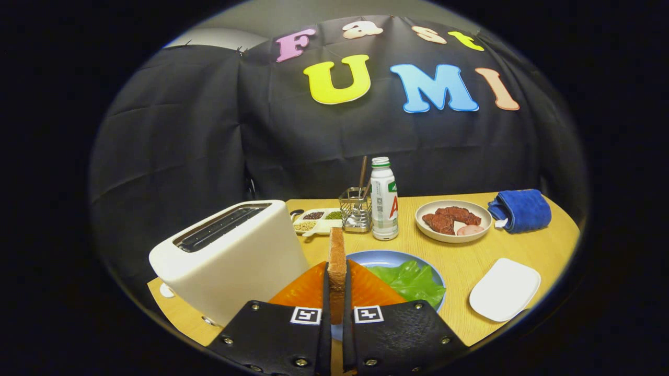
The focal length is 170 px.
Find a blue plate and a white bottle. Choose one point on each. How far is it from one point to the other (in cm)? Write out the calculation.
Blue plate: at (384, 257), depth ≈ 28.2 cm
White bottle: at (384, 201), depth ≈ 33.7 cm
Offset in the image plane ≈ 11.8 cm
Depth offset = 33.7 - 28.2 = 5.5 cm
Distance = √(offset in the image plane² + depth offset²) = √(11.8² + 5.5²) = 13.0 cm
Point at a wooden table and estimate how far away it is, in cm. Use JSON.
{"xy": [470, 251], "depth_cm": 24.3}
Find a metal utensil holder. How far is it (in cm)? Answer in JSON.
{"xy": [355, 209], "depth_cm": 42.0}
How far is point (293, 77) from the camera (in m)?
0.67
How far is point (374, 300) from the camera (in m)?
0.07
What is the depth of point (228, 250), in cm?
12.4
